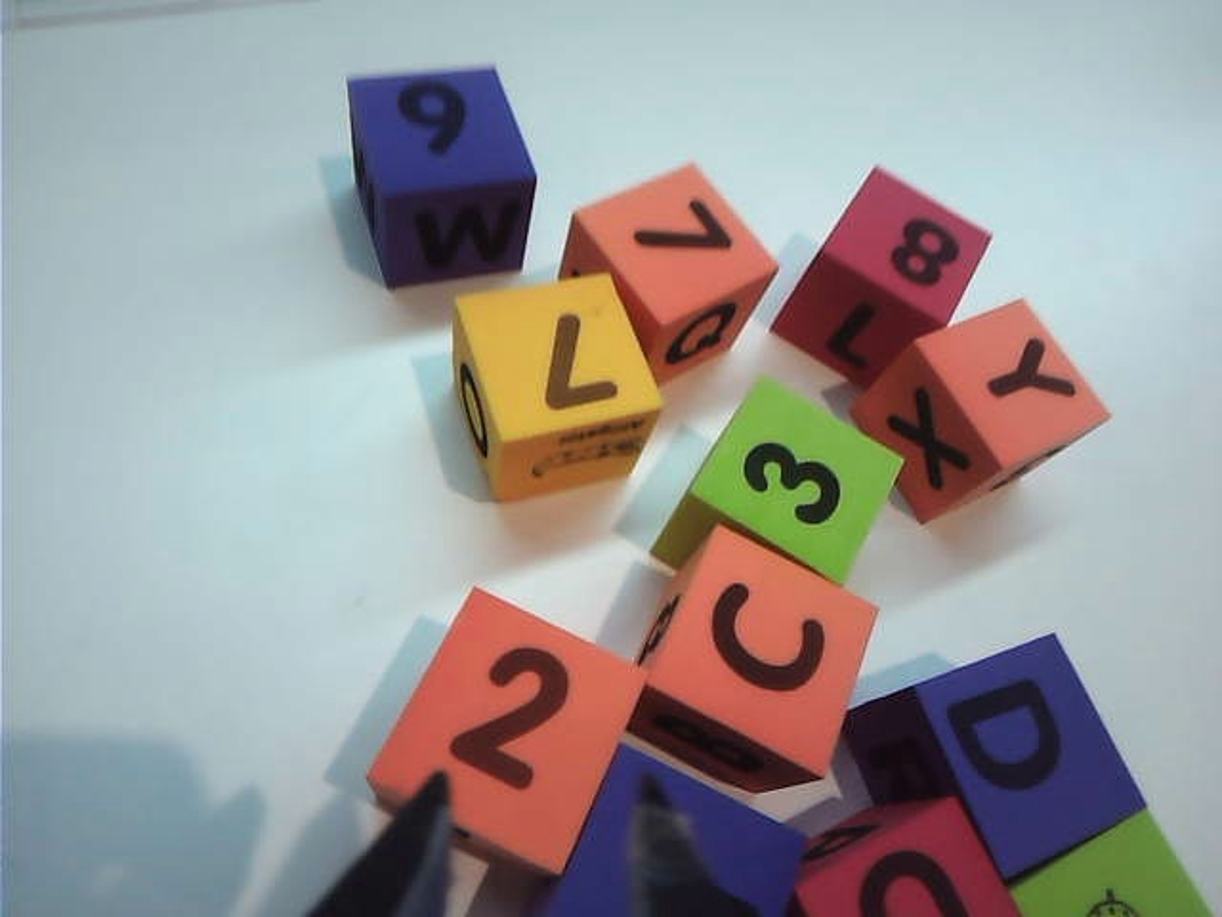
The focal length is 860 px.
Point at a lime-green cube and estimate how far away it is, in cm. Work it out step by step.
Pixel: (787, 476)
Edge pixels: (705, 462), (856, 552)
Apparent size = √((856 - 705)² + (552 - 462)²) = 176 px
Physical size ≈ 5.0 cm
Distance from the camera = focal length × physical size / apparent size = 860 × 5.0 / 176 = 24.4 cm
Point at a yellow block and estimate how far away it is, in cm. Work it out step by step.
Pixel: (554, 381)
Edge pixels: (534, 287), (578, 483)
Apparent size = √((578 - 534)² + (483 - 287)²) = 201 px
Physical size ≈ 6.4 cm
Distance from the camera = focal length × physical size / apparent size = 860 × 6.4 / 201 = 27.4 cm
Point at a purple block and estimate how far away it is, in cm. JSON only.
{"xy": [443, 170], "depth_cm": 27.6}
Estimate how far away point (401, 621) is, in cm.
26.1
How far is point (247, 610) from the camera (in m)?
0.253
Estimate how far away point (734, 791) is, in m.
0.261
